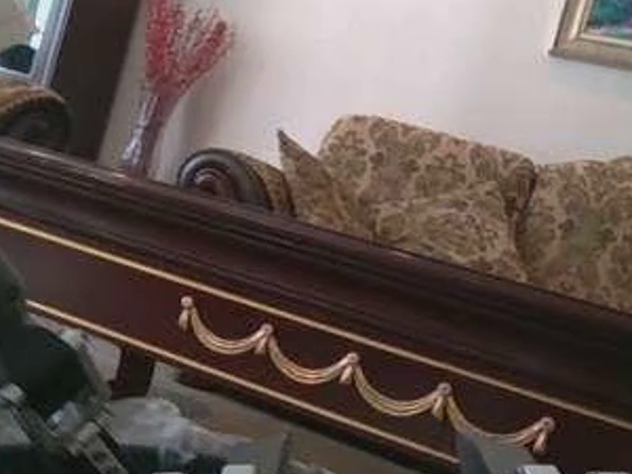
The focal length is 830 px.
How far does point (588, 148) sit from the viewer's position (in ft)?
9.444

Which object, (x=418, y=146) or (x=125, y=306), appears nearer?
(x=125, y=306)

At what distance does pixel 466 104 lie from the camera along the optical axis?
3.066 m

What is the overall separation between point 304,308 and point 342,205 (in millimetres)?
1545

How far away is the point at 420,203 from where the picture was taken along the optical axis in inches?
103.61

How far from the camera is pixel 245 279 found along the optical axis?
0.973m

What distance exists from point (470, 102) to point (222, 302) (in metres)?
2.263

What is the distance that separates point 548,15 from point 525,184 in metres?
0.718

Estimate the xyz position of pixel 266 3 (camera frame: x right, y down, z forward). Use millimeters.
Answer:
(-202, -960, 3440)

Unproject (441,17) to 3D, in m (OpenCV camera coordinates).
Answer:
(0.475, -0.827, 3.142)

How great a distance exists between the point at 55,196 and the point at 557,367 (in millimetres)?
665

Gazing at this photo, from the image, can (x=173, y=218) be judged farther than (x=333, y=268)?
Yes

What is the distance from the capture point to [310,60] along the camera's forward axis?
3339mm

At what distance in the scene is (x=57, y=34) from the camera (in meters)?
3.315

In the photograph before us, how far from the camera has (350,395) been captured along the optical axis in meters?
0.913

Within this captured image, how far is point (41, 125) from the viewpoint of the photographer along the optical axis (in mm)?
2105

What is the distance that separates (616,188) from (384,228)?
2.425ft

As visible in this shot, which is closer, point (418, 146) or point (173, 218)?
point (173, 218)

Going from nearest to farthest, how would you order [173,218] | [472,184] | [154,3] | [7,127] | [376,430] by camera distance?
1. [376,430]
2. [173,218]
3. [7,127]
4. [472,184]
5. [154,3]

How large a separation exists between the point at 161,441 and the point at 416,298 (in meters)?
0.515

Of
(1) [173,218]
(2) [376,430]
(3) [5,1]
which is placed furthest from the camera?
(1) [173,218]

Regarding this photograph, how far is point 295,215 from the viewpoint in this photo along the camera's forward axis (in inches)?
92.01

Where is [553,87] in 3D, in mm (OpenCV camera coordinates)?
(847, -533, 2949)
